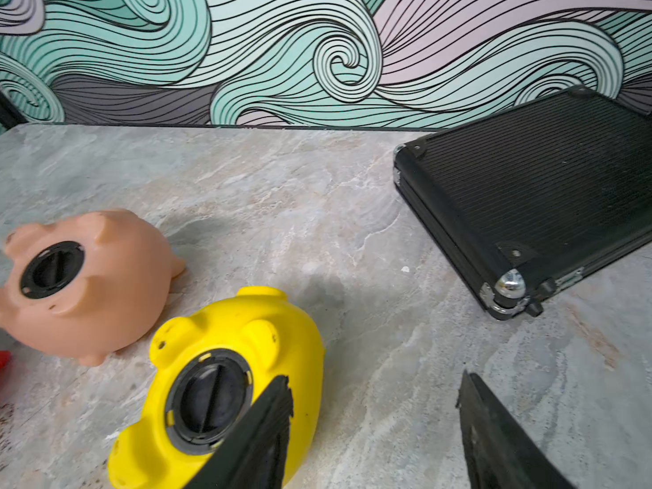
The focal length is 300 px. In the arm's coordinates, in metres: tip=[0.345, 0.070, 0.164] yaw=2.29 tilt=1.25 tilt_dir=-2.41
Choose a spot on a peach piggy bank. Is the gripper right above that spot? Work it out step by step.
Peach piggy bank: at (81, 297)
Going straight down, the gripper lands at: (379, 472)
Error right in the image ≈ -0.202 m
Error up in the image ≈ 0.077 m
Image right, in the arm's axes = (cos(yaw), sin(yaw)) = (cos(2.29), sin(2.29)) = (-0.659, 0.752)
Image up, in the arm's axes = (-sin(yaw), cos(yaw)) = (-0.752, -0.659)
Move = error right × image right + error up × image up = -0.202 × (-0.659, 0.752) + 0.077 × (-0.752, -0.659) = (0.075, -0.203) m
Target = tip + move = (0.345, 0.070) + (0.075, -0.203) = (0.420, -0.133) m
Length of the move = √(0.075² + (-0.203)²) = 0.216 m
Lined up (within 0.02 m)? 0.216 ≥ 0.02, so no
